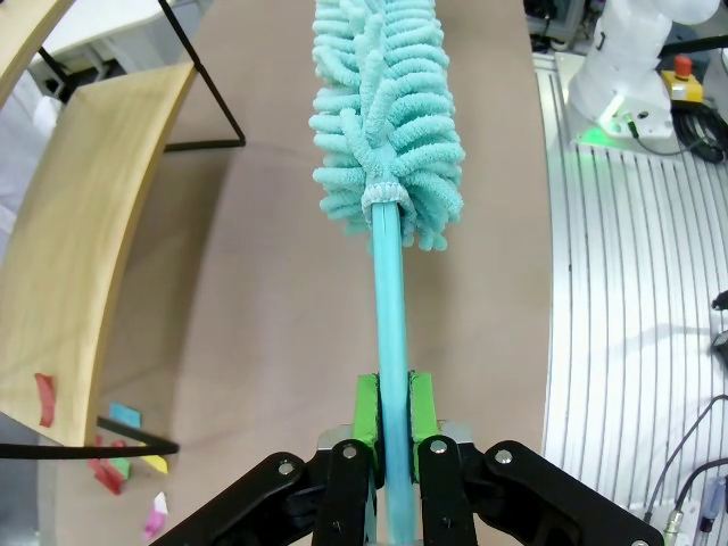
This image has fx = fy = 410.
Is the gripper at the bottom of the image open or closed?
The gripper is closed around an object.
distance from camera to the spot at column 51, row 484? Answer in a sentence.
From the viewpoint of this photo, the spot at column 51, row 484 is 0.411m away.
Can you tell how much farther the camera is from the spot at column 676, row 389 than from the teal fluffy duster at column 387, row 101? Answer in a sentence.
From the viewpoint, the spot at column 676, row 389 is farther than the teal fluffy duster at column 387, row 101 by approximately 0.350m.
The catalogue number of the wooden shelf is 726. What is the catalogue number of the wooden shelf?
It is 726.
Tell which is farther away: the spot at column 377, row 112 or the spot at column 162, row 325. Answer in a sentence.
Of the spot at column 377, row 112 and the spot at column 162, row 325, the more distant from the viewpoint is the spot at column 162, row 325.
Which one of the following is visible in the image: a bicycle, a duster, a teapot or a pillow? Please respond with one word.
Duster
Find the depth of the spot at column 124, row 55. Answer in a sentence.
From the viewpoint of this photo, the spot at column 124, row 55 is 0.826m away.
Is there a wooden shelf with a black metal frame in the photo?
Yes, a wooden shelf with a black metal frame is visible on the left.
